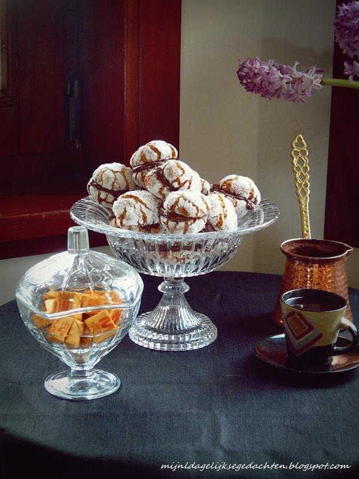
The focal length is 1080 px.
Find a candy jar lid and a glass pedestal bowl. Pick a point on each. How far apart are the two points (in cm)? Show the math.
Candy jar lid: pixel (79, 281), depth ≈ 105.9 cm
Glass pedestal bowl: pixel (172, 270), depth ≈ 114.3 cm
Gap in the image plane ≈ 9.1 cm
Depth gap = 114.3 - 105.9 = 8.4 cm
Distance = √(gap in the image plane² + depth gap²) = √(9.1² + 8.4²) = 12.4 cm
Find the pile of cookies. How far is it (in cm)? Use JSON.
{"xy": [170, 194], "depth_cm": 109.3}
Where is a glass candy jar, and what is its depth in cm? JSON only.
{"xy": [80, 314], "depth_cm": 102.1}
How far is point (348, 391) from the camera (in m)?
1.044
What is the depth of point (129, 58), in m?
1.583
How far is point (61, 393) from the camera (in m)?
1.031
